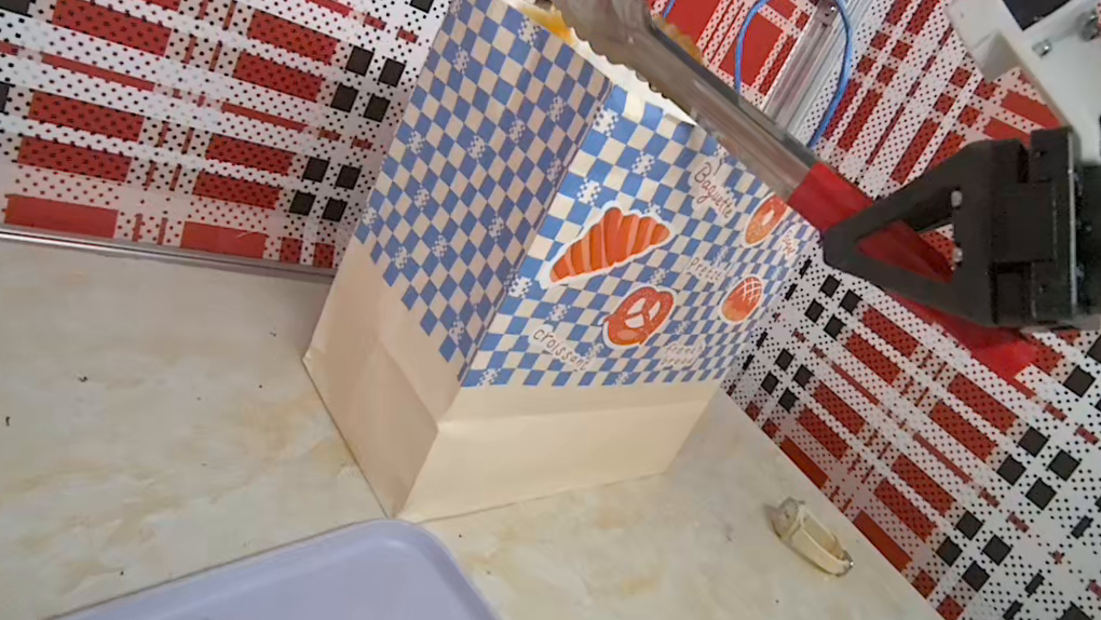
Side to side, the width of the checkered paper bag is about 30 cm.
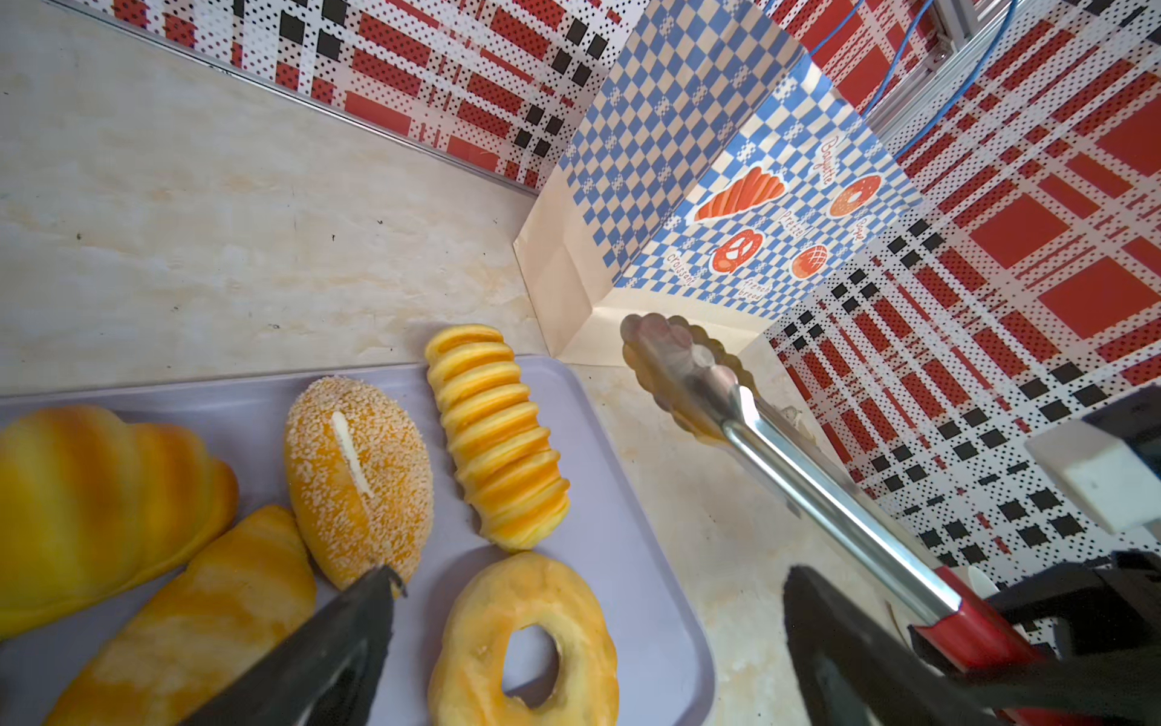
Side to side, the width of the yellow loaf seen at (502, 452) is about 6 cm.
